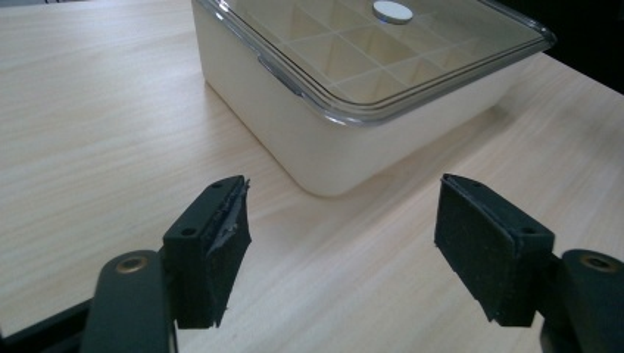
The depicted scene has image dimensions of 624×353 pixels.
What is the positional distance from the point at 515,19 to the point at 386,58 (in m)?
0.14

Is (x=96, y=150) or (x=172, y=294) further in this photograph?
(x=96, y=150)

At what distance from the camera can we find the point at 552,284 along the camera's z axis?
0.07 m

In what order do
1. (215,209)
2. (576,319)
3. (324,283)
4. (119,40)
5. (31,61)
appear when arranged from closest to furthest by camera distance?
(576,319) → (215,209) → (324,283) → (31,61) → (119,40)

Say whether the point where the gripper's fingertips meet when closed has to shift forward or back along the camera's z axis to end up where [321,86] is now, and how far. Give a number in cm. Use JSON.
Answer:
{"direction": "forward", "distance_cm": 5.9}

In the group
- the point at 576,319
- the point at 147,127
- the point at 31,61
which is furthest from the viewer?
the point at 31,61

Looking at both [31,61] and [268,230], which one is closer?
[268,230]

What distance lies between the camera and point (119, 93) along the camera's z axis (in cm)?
26.5

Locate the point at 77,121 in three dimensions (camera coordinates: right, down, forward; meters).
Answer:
(-0.176, -0.042, 0.238)

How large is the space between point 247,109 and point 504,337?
8.95 inches

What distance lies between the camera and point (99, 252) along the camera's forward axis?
0.18 metres

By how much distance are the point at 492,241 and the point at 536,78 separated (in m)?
0.47

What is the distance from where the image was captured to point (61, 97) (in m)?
0.25

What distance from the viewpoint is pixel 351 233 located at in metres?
0.22

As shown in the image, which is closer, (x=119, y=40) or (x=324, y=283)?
(x=324, y=283)

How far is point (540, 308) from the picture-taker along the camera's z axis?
6.9cm

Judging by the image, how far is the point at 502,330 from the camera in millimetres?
194

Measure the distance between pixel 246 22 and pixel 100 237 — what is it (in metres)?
0.16

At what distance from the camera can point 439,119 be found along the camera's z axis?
25.2 cm

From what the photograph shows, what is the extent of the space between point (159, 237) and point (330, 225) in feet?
0.35

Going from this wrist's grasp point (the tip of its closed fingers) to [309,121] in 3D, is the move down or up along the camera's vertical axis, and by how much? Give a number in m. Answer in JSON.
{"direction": "up", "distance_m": 0.039}

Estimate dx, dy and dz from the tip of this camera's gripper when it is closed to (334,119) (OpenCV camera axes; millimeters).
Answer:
(2, -37, 52)

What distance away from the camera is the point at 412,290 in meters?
0.20

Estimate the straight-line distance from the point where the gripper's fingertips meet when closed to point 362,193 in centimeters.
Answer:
13.3

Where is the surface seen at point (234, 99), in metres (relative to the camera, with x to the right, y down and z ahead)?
(-0.062, -0.062, 0.255)

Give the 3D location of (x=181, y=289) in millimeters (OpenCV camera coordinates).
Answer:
(-29, 25, 71)

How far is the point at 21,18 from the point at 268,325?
37.3 cm
